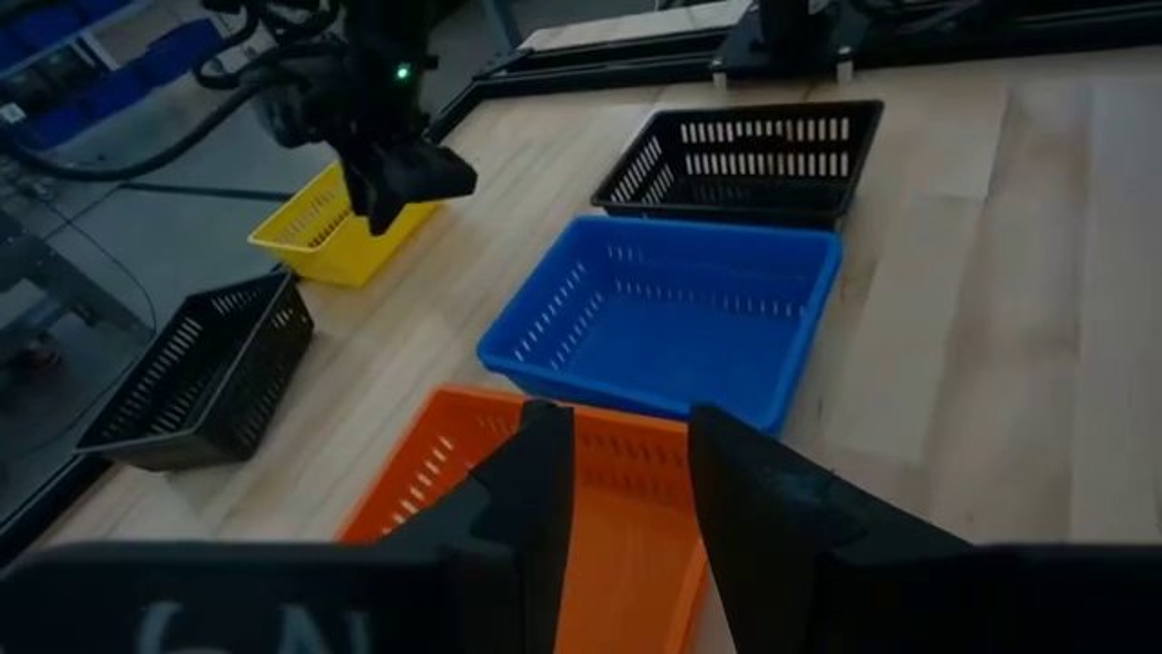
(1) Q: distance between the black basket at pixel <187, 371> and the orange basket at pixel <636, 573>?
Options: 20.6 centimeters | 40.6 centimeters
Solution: 40.6 centimeters
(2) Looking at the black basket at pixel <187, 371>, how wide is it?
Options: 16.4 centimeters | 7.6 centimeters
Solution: 16.4 centimeters
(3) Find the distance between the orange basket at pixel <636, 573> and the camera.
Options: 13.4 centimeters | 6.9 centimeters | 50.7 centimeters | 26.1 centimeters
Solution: 26.1 centimeters
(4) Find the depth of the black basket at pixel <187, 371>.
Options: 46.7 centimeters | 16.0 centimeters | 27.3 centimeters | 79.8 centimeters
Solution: 46.7 centimeters
